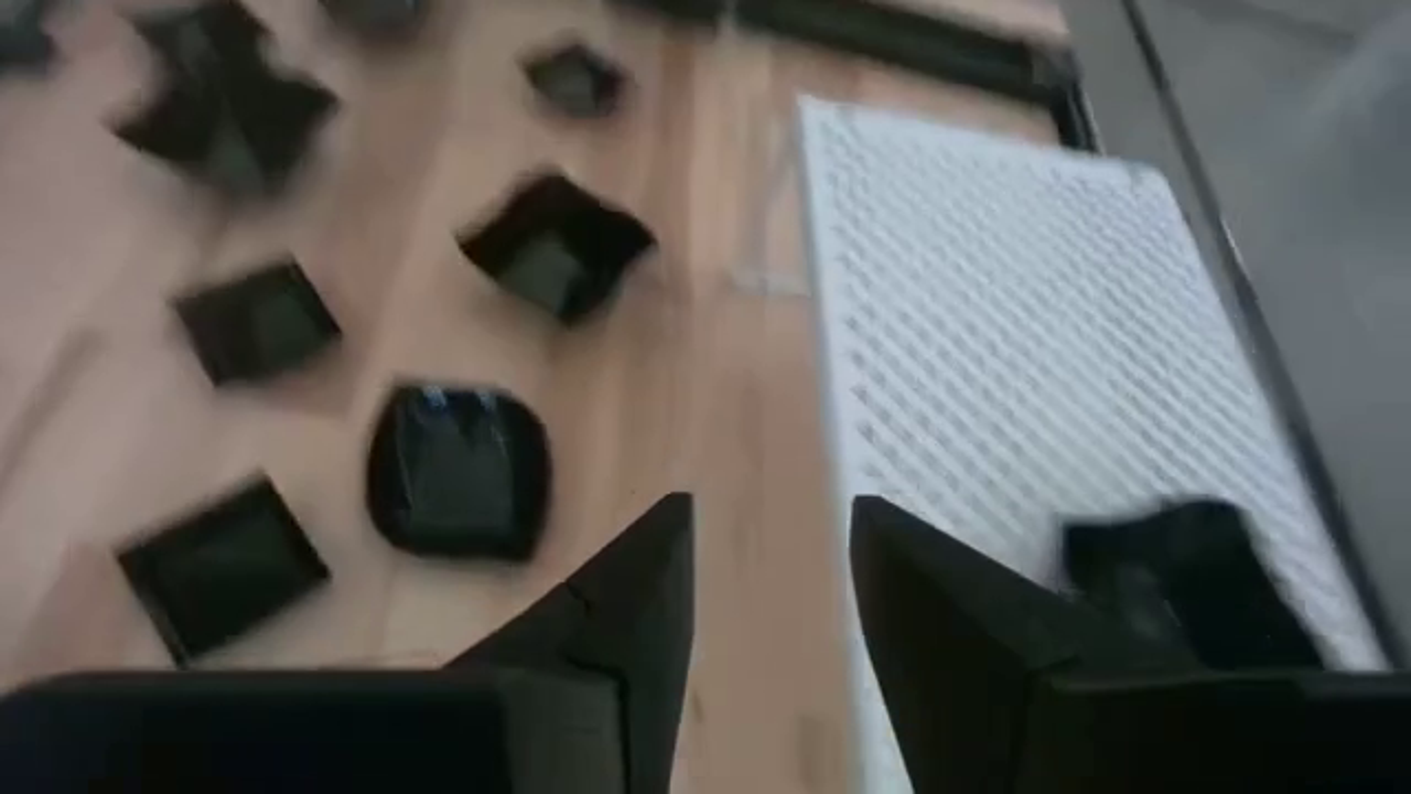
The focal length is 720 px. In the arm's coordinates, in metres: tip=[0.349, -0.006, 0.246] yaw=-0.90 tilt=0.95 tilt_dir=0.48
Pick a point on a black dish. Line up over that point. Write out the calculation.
Black dish: at (457, 459)
Going straight down, the gripper lands at: (587, 740)
Gap right in the picture ≈ -0.076 m
Gap up in the picture ≈ 0.118 m
Picture right, in the arm's axes = (cos(yaw), sin(yaw)) = (cos(-0.90), sin(-0.90)) = (0.622, -0.783)
Picture up, in the arm's axes = (-sin(yaw), cos(yaw)) = (0.783, 0.622)
Move = gap right · picture right + gap up · picture up = -0.076 · (0.622, -0.783) + 0.118 · (0.783, 0.622) = (0.045, 0.133) m
New position = tip + move = (0.349, -0.006) + (0.045, 0.133) = (0.394, 0.127) m
Distance to move = √(0.045² + 0.133²) = 0.140 m
Lined up before moving (within 0.02 m)? 0.140 ≥ 0.02, so no
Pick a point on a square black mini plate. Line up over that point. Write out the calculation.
Square black mini plate: at (228, 565)
Going straight down, the gripper lands at: (587, 740)
Gap right in the picture ≈ -0.163 m
Gap up in the picture ≈ 0.063 m
Picture right, in the arm's axes = (cos(yaw), sin(yaw)) = (cos(-0.90), sin(-0.90)) = (0.622, -0.783)
Picture up, in the arm's axes = (-sin(yaw), cos(yaw)) = (0.783, 0.622)
Move = gap right · picture right + gap up · picture up = -0.163 · (0.622, -0.783) + 0.063 · (0.783, 0.622) = (-0.052, 0.167) m
New position = tip + move = (0.349, -0.006) + (-0.052, 0.167) = (0.297, 0.161) m
Distance to move = √((-0.052)² + 0.167²) = 0.175 m
Lined up before moving (within 0.02 m)? 0.175 ≥ 0.02, so no
